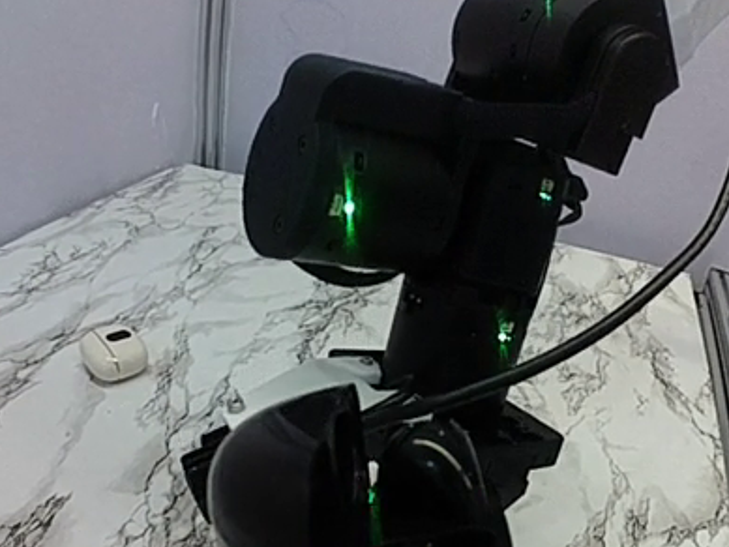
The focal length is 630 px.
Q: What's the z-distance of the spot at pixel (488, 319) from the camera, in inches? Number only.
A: 9.4
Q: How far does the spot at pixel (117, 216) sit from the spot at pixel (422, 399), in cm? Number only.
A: 56.5
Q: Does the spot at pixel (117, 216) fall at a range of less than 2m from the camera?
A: yes
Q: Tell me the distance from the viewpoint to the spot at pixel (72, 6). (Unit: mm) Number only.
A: 621
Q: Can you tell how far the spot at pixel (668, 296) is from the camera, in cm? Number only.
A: 62.1
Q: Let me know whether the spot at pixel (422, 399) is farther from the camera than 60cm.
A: no
